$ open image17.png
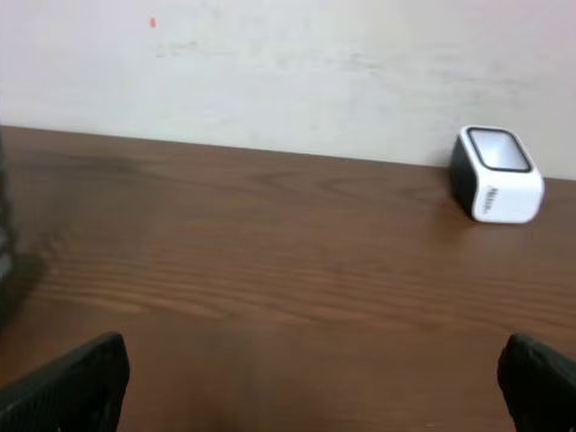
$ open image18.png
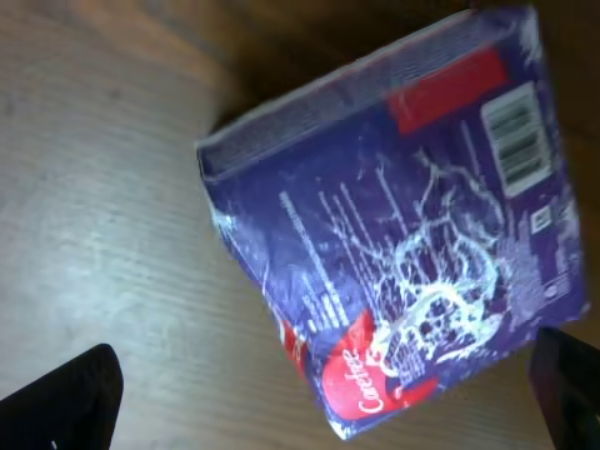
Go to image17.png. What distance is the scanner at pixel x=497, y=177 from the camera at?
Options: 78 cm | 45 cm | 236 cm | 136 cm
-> 45 cm
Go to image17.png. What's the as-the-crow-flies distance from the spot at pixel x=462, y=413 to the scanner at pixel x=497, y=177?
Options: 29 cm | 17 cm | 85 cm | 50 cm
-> 29 cm
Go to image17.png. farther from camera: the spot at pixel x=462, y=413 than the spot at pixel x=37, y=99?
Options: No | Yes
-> No
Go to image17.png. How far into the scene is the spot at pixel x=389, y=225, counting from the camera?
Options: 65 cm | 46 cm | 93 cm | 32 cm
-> 46 cm
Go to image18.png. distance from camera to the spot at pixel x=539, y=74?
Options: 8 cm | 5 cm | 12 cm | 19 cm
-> 12 cm
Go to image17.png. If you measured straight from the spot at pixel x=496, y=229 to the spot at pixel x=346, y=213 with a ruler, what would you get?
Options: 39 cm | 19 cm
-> 19 cm
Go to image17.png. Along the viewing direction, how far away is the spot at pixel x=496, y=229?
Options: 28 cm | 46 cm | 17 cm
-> 46 cm
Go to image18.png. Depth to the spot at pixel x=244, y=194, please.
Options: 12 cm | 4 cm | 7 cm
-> 12 cm
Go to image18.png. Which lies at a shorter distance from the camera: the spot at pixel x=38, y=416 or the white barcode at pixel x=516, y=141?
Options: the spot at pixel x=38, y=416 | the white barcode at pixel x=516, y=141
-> the spot at pixel x=38, y=416
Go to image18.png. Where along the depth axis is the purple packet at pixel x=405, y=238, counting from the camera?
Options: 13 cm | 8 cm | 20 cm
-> 13 cm
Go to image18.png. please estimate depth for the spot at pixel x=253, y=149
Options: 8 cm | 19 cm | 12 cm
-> 12 cm
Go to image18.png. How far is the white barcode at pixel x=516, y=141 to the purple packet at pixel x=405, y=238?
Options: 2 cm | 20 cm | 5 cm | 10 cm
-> 5 cm
